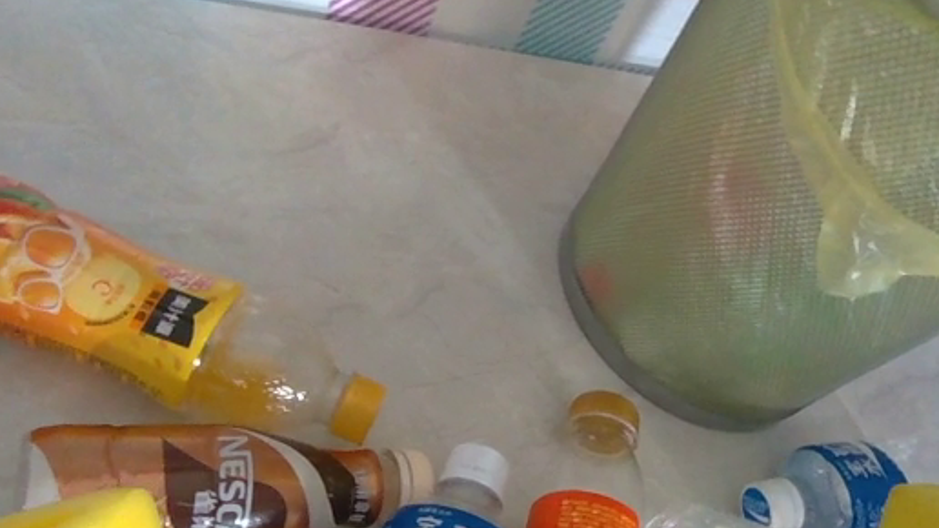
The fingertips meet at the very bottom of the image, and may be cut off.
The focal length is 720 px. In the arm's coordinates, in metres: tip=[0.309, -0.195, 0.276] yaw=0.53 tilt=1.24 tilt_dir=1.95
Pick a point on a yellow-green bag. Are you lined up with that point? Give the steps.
Yellow-green bag: pixel (925, 88)
Where the gripper would land if it went straight down: below the picture
Offset right in the picture ≈ 0.164 m
Offset up in the picture ≈ 0.188 m
Picture right, in the arm's axes = (cos(yaw), sin(yaw)) = (cos(0.53), sin(0.53)) = (0.863, 0.506)
Picture up, in the arm's axes = (-sin(yaw), cos(yaw)) = (-0.506, 0.863)
Move = offset right × picture right + offset up × picture up = 0.164 × (0.863, 0.506) + 0.188 × (-0.506, 0.863) = (0.046, 0.245) m
New position = tip + move = (0.309, -0.195) + (0.046, 0.245) = (0.355, 0.050) m
Distance to move = √(0.046² + 0.245²) = 0.249 m
Lined up (within 0.02 m)? 0.249 ≥ 0.02, so no
